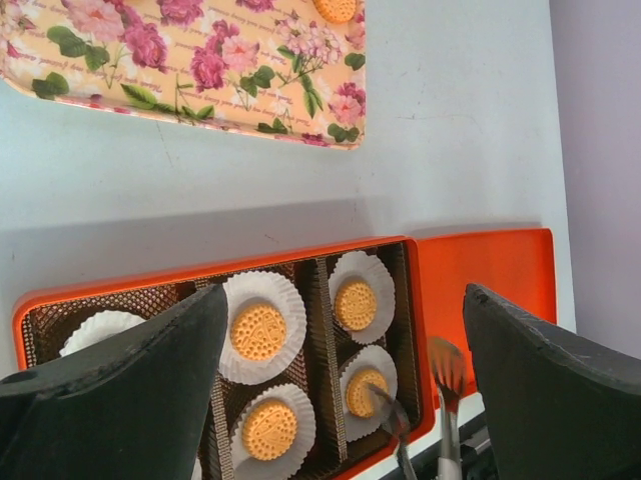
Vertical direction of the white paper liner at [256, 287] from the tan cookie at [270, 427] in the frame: up
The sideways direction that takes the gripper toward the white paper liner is left.
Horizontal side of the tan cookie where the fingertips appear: right
